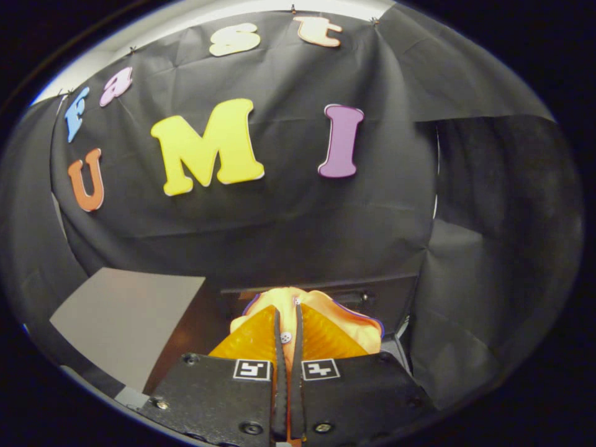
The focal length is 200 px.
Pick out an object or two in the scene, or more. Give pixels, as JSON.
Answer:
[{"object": "tabletop", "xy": [128, 320]}, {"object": "garment", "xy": [316, 313]}]

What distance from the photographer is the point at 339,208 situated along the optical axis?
68.0cm

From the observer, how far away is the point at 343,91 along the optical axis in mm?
502

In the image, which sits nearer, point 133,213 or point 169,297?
point 169,297

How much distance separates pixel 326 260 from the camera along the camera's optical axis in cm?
75.7

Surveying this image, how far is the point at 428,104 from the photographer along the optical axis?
394 millimetres

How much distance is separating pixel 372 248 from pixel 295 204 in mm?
351

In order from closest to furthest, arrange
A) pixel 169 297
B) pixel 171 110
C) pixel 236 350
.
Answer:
pixel 236 350
pixel 169 297
pixel 171 110

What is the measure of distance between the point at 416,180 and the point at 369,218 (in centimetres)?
24.0

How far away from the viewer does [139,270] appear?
2.362 ft

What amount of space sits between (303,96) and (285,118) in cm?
11.0

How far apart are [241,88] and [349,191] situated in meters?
0.55

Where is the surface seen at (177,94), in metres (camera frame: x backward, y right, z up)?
(-0.448, -0.414, 0.527)

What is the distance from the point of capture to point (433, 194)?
57.8 cm

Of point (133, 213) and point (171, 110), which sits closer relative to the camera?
point (171, 110)

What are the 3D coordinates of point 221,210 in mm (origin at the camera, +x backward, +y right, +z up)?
(-650, -262, 53)

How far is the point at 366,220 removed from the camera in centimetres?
69.1

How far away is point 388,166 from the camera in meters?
0.60
